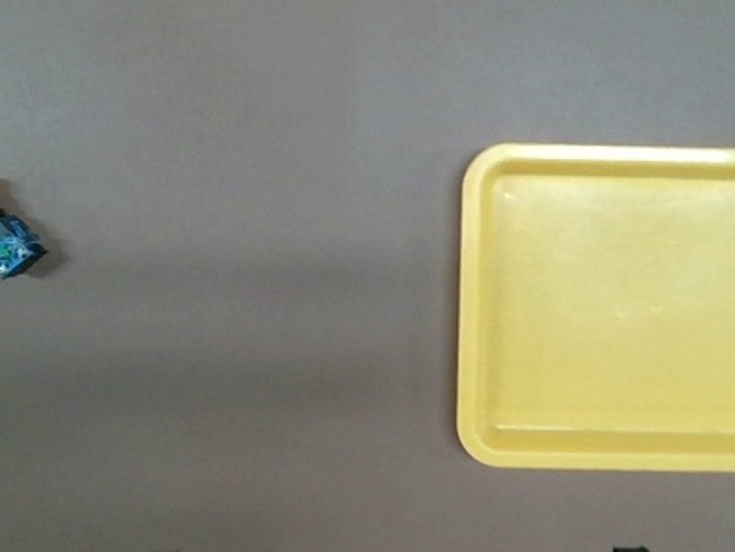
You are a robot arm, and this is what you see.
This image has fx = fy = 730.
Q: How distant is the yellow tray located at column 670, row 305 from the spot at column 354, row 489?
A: 0.315 metres
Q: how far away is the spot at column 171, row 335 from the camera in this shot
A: 0.635 metres
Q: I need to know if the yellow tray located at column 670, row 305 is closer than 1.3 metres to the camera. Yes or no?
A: yes
